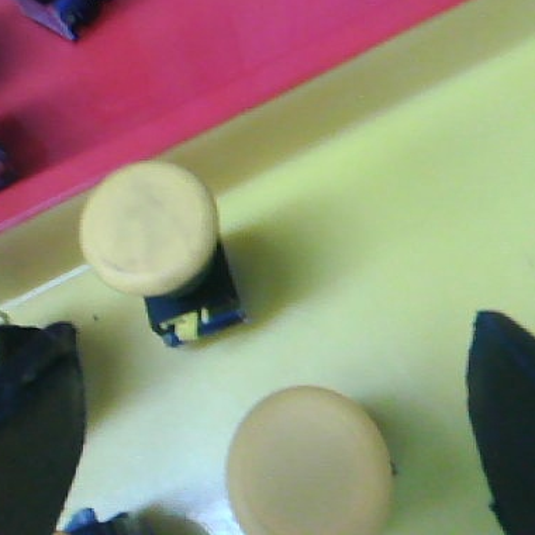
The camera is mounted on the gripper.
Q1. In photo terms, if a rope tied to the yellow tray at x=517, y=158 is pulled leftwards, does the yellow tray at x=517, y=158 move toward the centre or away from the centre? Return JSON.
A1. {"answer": "toward the centre"}

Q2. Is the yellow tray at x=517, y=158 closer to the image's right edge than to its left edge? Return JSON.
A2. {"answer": "yes"}

